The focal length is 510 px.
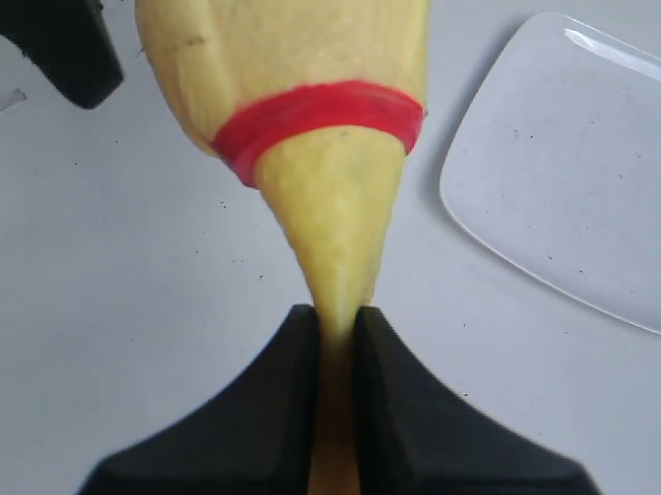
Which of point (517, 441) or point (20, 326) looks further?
point (20, 326)

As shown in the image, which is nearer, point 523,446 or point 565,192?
point 523,446

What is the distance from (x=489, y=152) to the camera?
41.0cm

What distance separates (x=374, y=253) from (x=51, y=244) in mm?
334

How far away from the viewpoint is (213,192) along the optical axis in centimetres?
39.5

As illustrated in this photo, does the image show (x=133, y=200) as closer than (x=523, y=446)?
No

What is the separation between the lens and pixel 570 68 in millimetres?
441

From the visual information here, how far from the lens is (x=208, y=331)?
1.170ft

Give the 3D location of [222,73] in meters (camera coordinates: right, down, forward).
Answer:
(-0.025, -0.035, 0.117)

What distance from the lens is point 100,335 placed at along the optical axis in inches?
13.94

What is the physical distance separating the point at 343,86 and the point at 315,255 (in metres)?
0.039

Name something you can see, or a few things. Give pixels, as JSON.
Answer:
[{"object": "red neck band", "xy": [315, 120]}]

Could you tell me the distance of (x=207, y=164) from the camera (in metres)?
0.403

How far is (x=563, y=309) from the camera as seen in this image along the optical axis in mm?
368

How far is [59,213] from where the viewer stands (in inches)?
15.20

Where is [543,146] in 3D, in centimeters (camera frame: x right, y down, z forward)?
(17.3, -6.4, 41.4)

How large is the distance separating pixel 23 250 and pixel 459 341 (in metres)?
0.321

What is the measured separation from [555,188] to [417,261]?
12.6 cm
